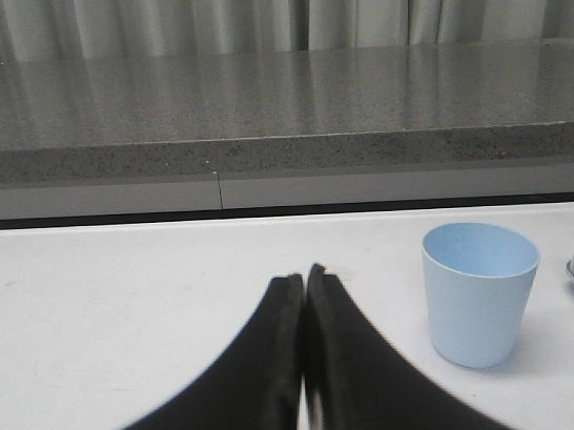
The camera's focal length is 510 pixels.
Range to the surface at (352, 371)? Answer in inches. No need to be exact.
3 in
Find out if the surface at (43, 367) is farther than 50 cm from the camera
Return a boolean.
false
